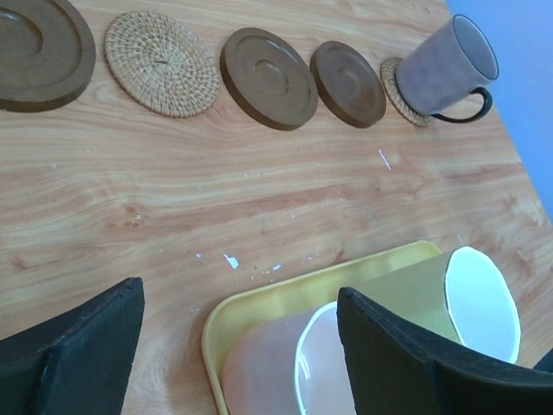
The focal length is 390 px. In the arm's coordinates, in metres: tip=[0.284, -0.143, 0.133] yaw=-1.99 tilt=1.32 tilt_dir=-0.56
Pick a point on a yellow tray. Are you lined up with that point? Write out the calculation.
Yellow tray: at (245, 311)
Going straight down, the gripper lands at: (146, 337)
Offset right in the picture ≈ 0.071 m
Offset up in the picture ≈ 0.027 m
Picture right, in the arm's axes = (cos(yaw), sin(yaw)) = (cos(-1.99), sin(-1.99)) = (-0.407, -0.913)
Picture up, in the arm's axes = (-sin(yaw), cos(yaw)) = (0.913, -0.407)
Move = offset right · picture right + offset up · picture up = 0.071 · (-0.407, -0.913) + 0.027 · (0.913, -0.407) = (-0.004, -0.076) m
Target = tip + move = (0.284, -0.143) + (-0.004, -0.076) = (0.280, -0.219) m
Distance to move = √((-0.004)² + (-0.076)²) = 0.076 m
Lined up (within 0.02 m)? 0.076 ≥ 0.02, so no
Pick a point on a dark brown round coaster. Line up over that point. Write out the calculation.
Dark brown round coaster: at (269, 80)
Going straight down, the gripper lands at: (146, 337)
Offset right in the picture ≈ 0.087 m
Offset up in the picture ≈ 0.255 m
Picture right, in the arm's axes = (cos(yaw), sin(yaw)) = (cos(-1.99), sin(-1.99)) = (-0.407, -0.913)
Picture up, in the arm's axes = (-sin(yaw), cos(yaw)) = (0.913, -0.407)
Move = offset right · picture right + offset up · picture up = 0.087 · (-0.407, -0.913) + 0.255 · (0.913, -0.407) = (0.197, -0.183) m
Target = tip + move = (0.284, -0.143) + (0.197, -0.183) = (0.481, -0.326) m
Distance to move = √(0.197² + (-0.183)²) = 0.269 m
Lined up before the move (within 0.02 m)? 0.269 ≥ 0.02, so no
